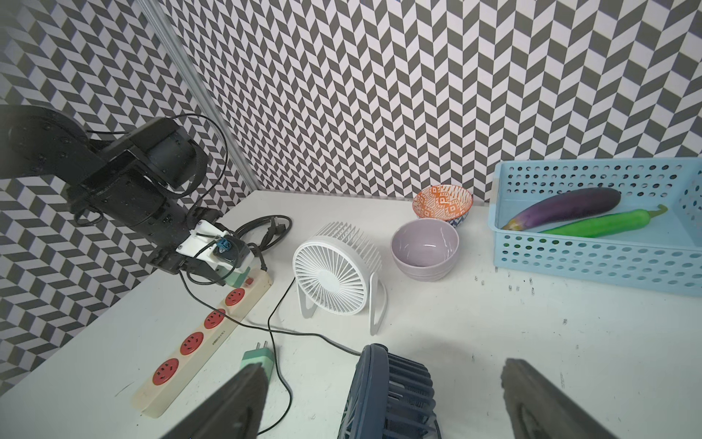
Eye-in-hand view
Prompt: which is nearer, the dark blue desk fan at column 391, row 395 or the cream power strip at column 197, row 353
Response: the dark blue desk fan

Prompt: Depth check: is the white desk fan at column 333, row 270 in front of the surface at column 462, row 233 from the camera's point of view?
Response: yes

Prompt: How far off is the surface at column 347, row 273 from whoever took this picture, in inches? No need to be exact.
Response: 13 inches

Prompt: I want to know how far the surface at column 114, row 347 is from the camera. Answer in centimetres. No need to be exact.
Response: 47 centimetres

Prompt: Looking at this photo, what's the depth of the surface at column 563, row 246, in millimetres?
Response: 330 millimetres

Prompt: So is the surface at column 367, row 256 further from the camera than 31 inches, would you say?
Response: no

